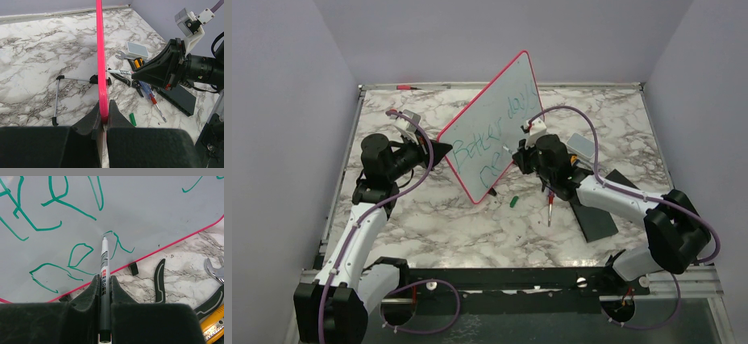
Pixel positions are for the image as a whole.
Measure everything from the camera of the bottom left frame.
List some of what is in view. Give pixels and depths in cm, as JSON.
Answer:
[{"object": "wrench", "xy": [214, 270], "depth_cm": 25.5}, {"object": "grey marker", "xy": [103, 267], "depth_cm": 14.9}]

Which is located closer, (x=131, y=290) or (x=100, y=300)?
(x=100, y=300)

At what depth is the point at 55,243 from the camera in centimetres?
17.4

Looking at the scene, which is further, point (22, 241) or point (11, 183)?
point (22, 241)

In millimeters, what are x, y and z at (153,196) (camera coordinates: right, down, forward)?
(52, -82, 173)

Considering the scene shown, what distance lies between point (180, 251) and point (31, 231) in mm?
264

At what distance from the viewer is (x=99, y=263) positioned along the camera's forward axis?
0.232 meters

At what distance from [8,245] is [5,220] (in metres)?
0.032

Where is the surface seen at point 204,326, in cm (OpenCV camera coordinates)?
(15.3, 10.8, 22.6)

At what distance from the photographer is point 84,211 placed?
156 millimetres

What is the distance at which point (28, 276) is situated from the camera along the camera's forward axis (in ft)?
0.643

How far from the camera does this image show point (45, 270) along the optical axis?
0.199 m

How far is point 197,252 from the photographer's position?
277mm

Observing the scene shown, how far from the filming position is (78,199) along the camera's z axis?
14.5cm

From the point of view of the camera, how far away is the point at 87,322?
6.0 cm

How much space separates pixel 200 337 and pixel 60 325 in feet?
0.112

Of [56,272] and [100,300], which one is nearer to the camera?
[100,300]

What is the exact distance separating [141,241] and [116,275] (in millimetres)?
91
